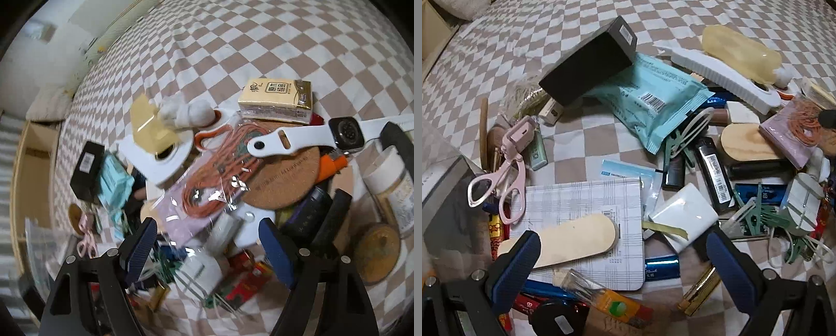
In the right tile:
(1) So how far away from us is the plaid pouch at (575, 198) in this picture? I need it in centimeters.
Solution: It's 18.8 cm away.
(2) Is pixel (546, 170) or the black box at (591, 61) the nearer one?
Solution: The black box at (591, 61) is closer to the camera.
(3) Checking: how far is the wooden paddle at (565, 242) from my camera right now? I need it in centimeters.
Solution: Close to 16.1 cm.
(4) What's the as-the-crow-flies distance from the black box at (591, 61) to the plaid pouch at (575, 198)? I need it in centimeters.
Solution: Somewhere around 13.5 cm.
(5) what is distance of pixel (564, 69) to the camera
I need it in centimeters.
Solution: Roughly 17.6 cm.
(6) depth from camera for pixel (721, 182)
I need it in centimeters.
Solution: I'd estimate 18.5 cm.
